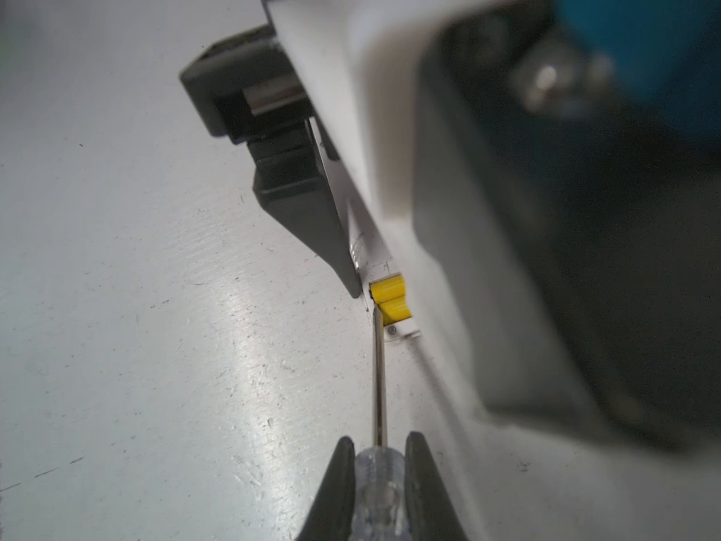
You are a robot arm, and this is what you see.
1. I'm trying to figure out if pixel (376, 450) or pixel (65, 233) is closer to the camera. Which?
pixel (376, 450)
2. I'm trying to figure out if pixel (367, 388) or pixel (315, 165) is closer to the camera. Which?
pixel (315, 165)
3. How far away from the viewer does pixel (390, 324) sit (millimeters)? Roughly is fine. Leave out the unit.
154
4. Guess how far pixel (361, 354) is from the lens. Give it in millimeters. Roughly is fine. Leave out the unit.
153
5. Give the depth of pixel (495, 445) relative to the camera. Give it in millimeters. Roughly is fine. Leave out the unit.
135
